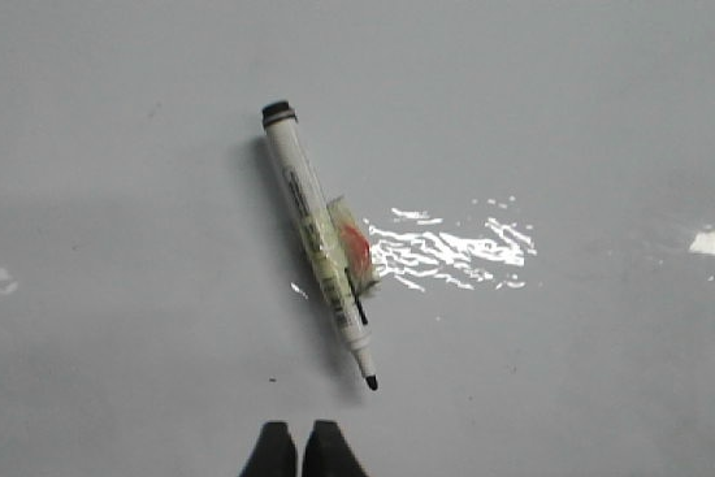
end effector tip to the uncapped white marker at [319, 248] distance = 6.5 in.
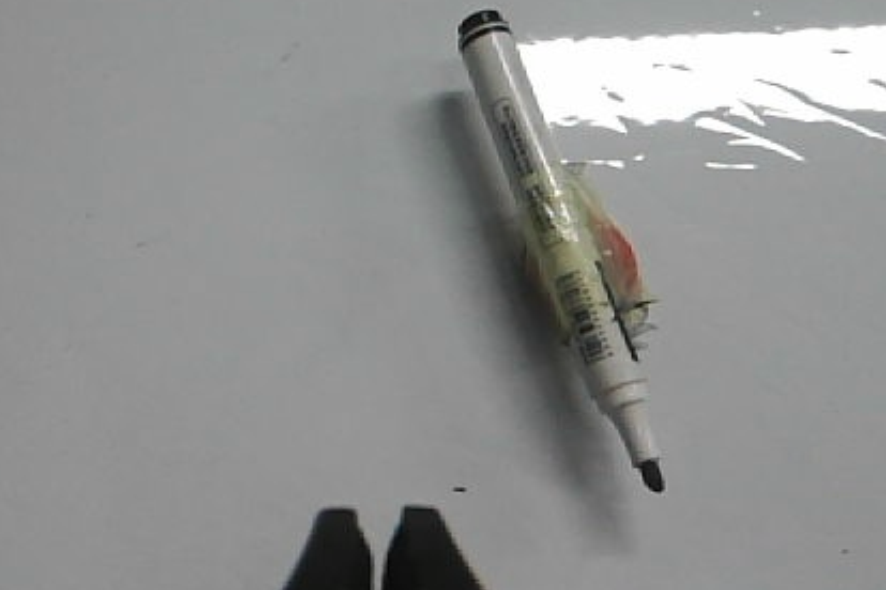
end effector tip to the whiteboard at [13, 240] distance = 8.3 in.
